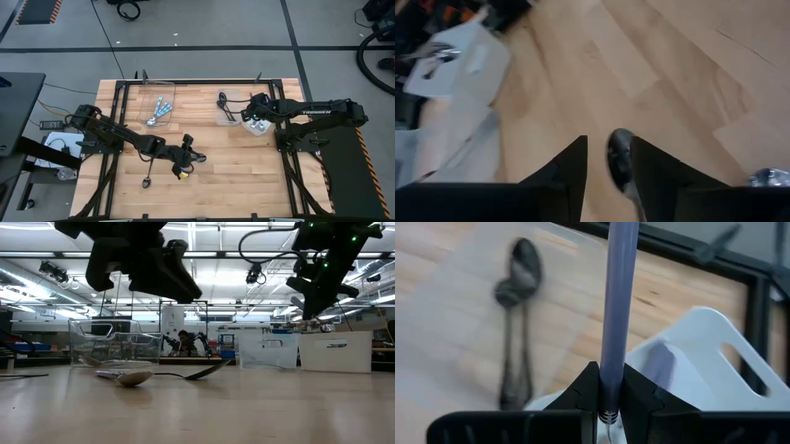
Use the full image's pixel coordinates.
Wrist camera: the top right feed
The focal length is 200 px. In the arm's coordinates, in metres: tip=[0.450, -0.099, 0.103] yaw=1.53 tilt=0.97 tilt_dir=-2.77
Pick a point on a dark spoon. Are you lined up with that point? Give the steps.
Dark spoon: pixel (618, 153)
Spot straight below the gripper: (659, 178)
Gap right in the image ~ -0.029 m
Gap up in the image ~ 0.023 m
Image right, in the arm's axes = (cos(yaw), sin(yaw)) = (cos(1.53), sin(1.53)) = (0.041, 0.999)
Image up, in the arm's axes = (-sin(yaw), cos(yaw)) = (-0.999, 0.041)
Move = gap right * image right + gap up * image up = -0.029 * (0.041, 0.999) + 0.023 * (-0.999, 0.041) = (-0.024, -0.028) m
New position = tip + move = (0.450, -0.099) + (-0.024, -0.028) = (0.426, -0.127) m
Length of the move = sqrt((-0.024)**2 + (-0.028)**2) = 0.037 m
Lined up (within 0.02 m)? 0.037 >= 0.02, so no
